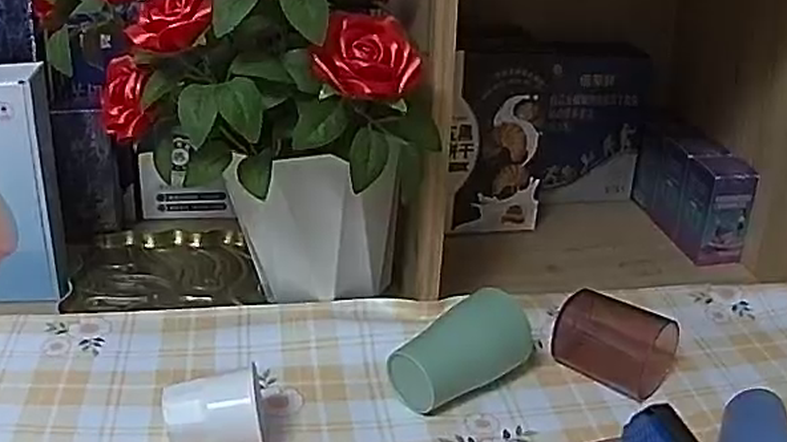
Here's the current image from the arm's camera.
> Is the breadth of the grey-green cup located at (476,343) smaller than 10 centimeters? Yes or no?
Yes
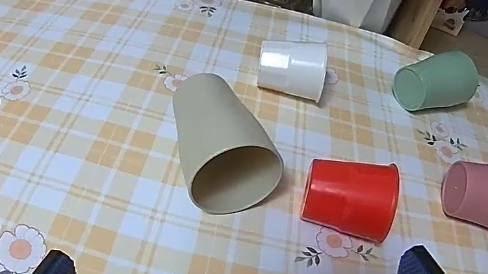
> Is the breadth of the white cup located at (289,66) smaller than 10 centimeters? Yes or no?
Yes
